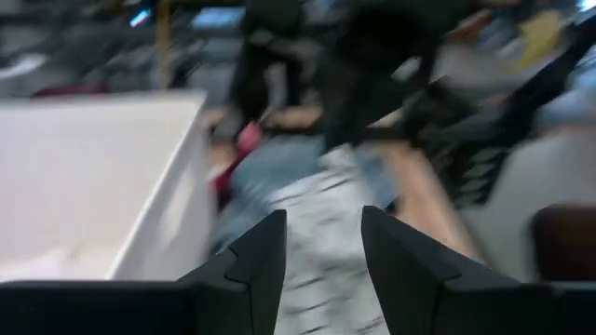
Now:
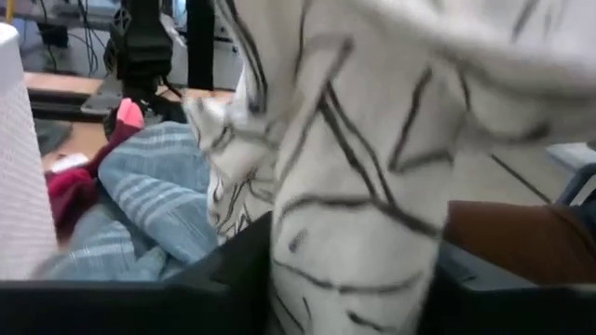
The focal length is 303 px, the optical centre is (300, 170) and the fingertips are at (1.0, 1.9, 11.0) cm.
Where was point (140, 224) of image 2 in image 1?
[258, 209]
